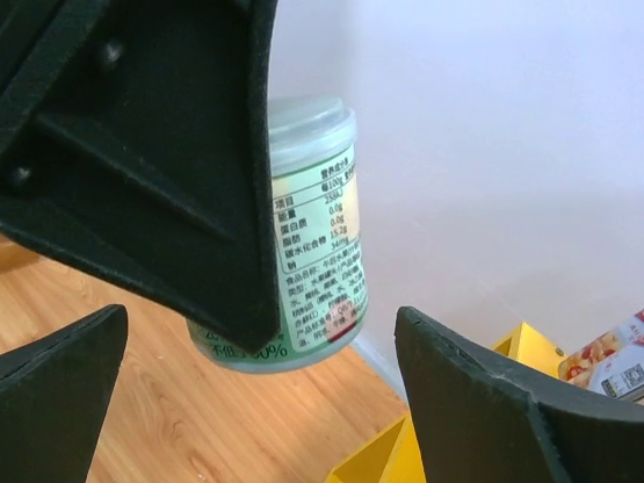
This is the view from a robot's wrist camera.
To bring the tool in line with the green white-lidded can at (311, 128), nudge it right.
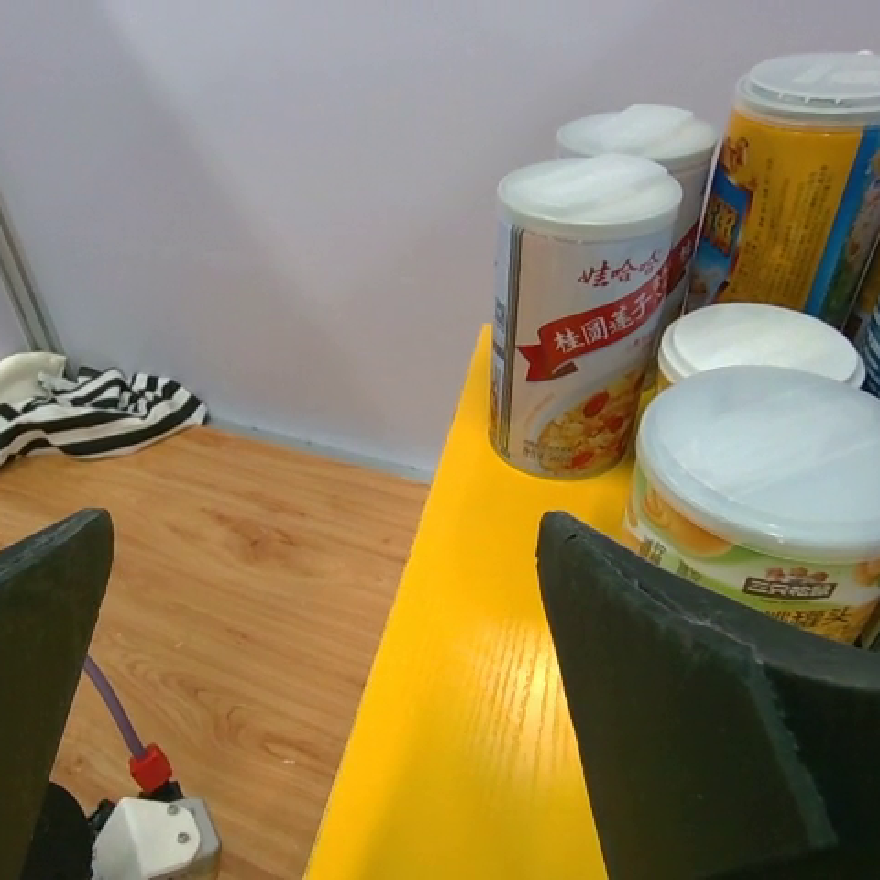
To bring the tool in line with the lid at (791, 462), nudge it right.
